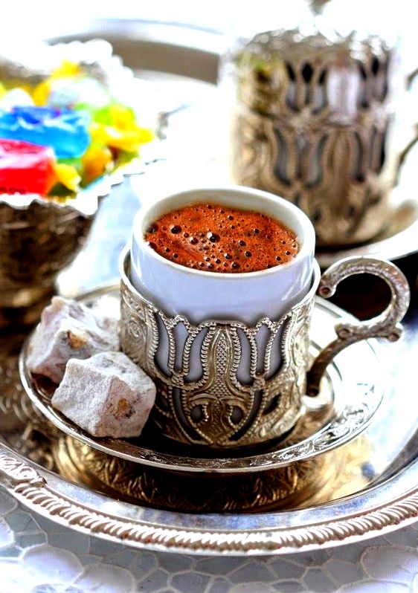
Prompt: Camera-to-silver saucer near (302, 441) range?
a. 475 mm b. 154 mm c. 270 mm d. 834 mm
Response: a

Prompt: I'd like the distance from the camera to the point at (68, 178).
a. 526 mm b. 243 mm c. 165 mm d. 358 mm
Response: a

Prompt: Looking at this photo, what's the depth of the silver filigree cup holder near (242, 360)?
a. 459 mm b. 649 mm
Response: a

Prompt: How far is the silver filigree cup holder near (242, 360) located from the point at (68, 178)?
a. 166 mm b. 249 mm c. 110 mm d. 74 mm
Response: c

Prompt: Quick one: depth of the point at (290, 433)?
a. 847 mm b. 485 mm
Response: b

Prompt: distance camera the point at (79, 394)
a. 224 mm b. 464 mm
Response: b

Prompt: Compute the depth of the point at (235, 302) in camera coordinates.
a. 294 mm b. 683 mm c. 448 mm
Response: c

